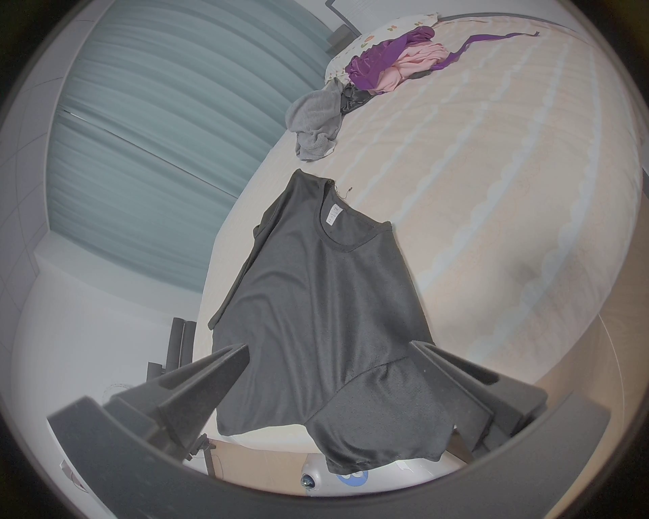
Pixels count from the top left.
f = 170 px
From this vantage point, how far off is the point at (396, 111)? 25.4 cm.
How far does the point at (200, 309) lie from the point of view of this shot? 88.2 cm.
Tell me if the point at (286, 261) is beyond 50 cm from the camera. No.
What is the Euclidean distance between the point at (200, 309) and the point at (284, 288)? 91.3 cm.
